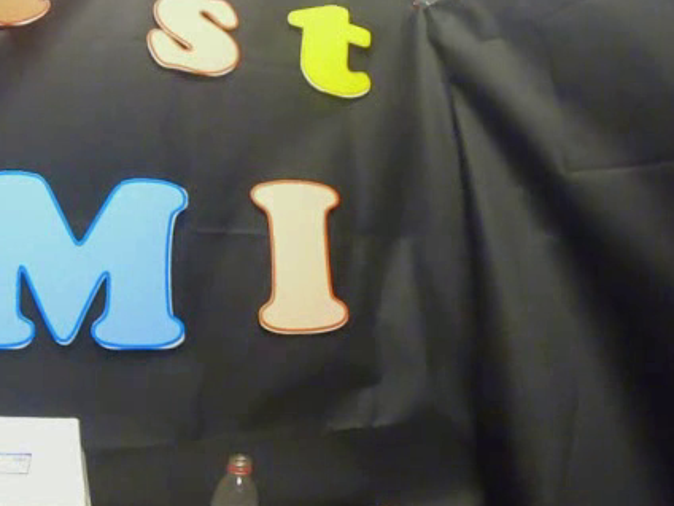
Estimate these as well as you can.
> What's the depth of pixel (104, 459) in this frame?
Roughly 25.1 inches
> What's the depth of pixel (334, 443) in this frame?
Roughly 32.5 inches
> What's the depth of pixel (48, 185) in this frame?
Roughly 26.6 inches
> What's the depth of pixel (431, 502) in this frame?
Roughly 34.2 inches
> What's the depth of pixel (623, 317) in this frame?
Roughly 31.1 inches
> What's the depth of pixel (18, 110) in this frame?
Roughly 26.4 inches
